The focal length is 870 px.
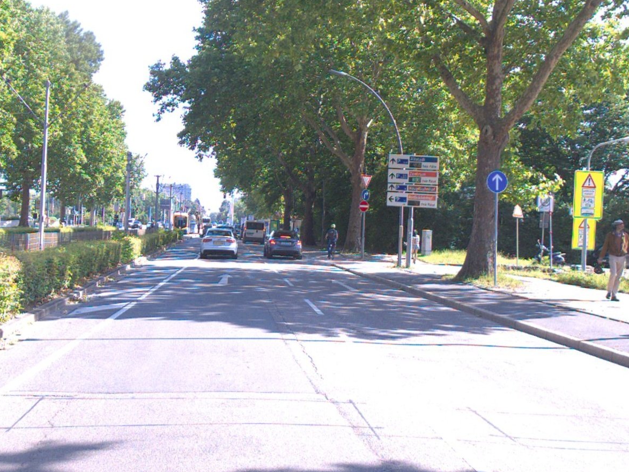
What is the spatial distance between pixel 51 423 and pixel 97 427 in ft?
1.71

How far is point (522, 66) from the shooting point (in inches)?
1177

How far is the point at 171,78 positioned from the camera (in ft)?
174

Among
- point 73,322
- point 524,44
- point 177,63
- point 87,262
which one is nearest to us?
point 73,322

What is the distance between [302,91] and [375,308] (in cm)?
3400

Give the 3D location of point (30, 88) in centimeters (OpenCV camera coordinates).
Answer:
(-2441, -1205, 7263)

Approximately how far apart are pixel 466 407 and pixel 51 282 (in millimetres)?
10291

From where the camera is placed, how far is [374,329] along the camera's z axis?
1530 cm

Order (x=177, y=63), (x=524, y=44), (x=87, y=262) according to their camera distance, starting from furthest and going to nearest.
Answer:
(x=177, y=63) > (x=524, y=44) > (x=87, y=262)

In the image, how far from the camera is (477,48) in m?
26.3

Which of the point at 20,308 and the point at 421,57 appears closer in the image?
the point at 20,308

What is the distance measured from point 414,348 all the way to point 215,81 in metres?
38.3

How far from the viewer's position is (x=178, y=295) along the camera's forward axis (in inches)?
808

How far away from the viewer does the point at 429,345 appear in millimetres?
13366

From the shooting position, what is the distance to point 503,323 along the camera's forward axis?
17244mm

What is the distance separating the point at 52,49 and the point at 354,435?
7588 centimetres

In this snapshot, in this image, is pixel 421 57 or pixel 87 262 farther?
pixel 421 57

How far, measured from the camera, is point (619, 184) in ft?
204

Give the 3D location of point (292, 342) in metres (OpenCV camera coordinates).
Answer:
(-0.32, 1.46, 12.48)

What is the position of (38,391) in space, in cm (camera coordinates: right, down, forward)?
(-271, 146, 835)

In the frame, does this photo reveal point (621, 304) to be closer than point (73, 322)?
No

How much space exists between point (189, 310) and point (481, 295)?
31.7 feet

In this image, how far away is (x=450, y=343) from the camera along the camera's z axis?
13.7 m
